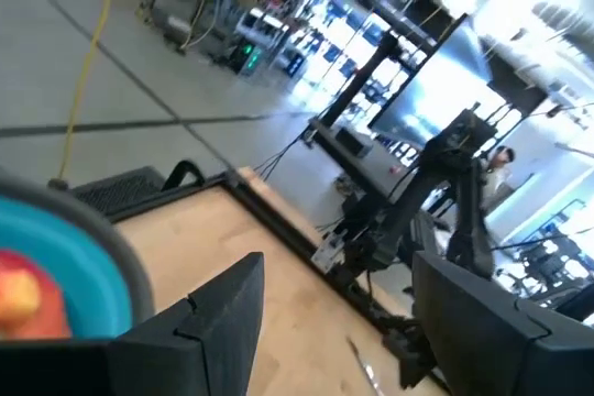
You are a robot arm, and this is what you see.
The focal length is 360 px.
What's the move from fingertips to the fruit at (7, 292), per gripper axis?
1: right 19 centimetres, up 7 centimetres, forward 9 centimetres 2: right 19 centimetres, down 7 centimetres, forward 9 centimetres 3: left 19 centimetres, up 7 centimetres, forward 9 centimetres 4: left 19 centimetres, down 7 centimetres, forward 9 centimetres
4
tcp to the blue bowl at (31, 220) along the approach axis, how far
1: 15 centimetres 2: 10 centimetres
1
side-to-side offset of the blue bowl from fingertips
1: left 22 centimetres 2: right 22 centimetres
1
